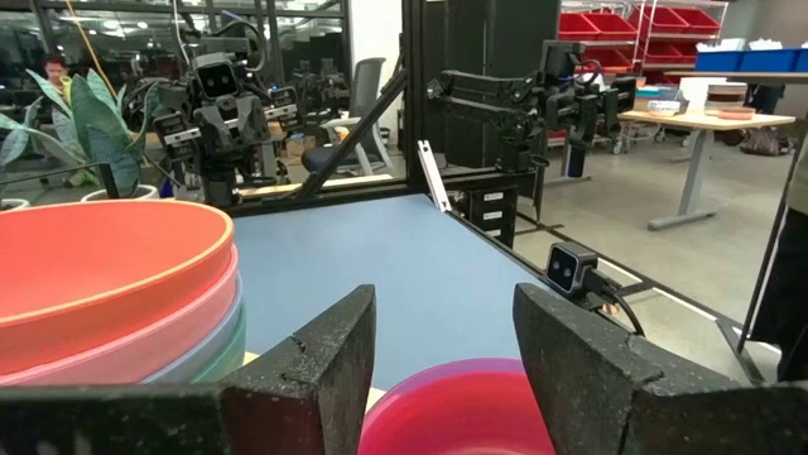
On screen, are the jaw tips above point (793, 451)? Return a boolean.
true
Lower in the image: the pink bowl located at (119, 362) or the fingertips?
the pink bowl located at (119, 362)
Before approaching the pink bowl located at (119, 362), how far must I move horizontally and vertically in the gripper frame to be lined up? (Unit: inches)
4.6 inches left, 1.6 inches down
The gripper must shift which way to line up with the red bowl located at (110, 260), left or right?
left
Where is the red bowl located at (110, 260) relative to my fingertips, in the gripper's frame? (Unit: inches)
7.7 inches left, 1.9 inches down, 5.3 inches forward
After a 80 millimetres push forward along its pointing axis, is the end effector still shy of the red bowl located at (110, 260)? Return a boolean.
true
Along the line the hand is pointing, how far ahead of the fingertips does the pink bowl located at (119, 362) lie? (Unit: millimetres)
approx. 26 millimetres
